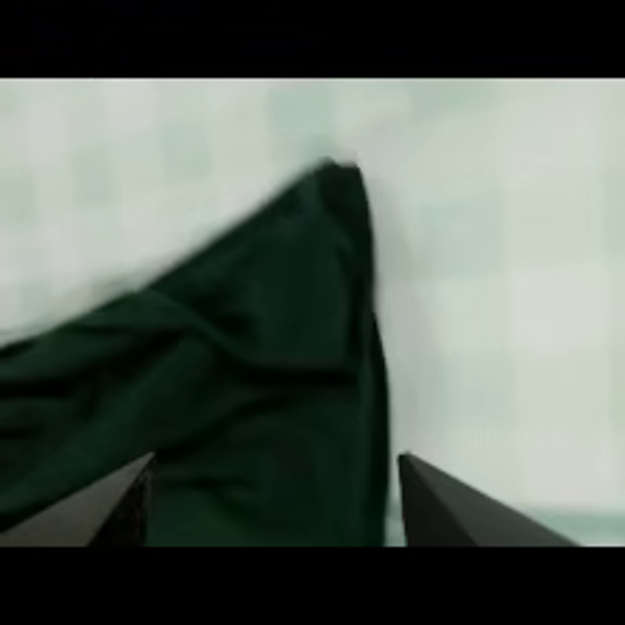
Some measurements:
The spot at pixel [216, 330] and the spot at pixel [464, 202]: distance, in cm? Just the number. 15.2
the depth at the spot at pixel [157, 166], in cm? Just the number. 38.7
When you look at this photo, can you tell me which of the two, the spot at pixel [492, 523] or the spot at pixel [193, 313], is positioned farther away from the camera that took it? spot at pixel [193, 313]
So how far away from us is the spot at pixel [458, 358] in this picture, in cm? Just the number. 31.4
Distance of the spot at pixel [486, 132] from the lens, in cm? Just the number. 28.6
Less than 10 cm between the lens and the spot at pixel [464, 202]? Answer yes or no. No.
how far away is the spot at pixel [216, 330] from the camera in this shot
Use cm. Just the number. 36.7
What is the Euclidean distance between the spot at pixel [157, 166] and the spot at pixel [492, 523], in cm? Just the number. 31.0
